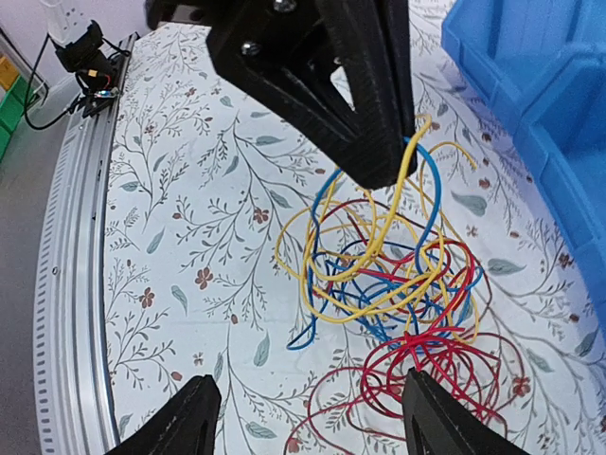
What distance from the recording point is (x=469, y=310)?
20.6cm

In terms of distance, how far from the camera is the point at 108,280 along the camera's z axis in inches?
11.39

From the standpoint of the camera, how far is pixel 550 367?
0.170 metres

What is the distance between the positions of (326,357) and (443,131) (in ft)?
0.752

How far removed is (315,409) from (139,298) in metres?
0.187

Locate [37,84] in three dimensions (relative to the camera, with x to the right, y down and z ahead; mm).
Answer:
(-700, -368, 588)

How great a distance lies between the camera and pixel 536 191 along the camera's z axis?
0.764 feet

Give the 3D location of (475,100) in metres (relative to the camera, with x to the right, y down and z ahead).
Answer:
(0.182, -0.133, 0.293)

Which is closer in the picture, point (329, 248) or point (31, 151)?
point (329, 248)

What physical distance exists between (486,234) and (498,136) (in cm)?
11.0

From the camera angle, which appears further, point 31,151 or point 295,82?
point 31,151

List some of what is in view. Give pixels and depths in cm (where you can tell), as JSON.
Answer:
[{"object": "bin", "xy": [531, 76]}, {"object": "metal rail", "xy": [67, 284], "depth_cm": 29.9}]

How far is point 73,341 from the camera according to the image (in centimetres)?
26.3

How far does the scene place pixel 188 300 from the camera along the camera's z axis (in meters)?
0.259

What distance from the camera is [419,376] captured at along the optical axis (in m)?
0.086

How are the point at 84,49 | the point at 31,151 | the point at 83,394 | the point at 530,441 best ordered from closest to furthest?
the point at 530,441
the point at 83,394
the point at 84,49
the point at 31,151

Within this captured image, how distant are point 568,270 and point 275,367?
0.243m

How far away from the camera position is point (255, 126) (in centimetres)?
33.8
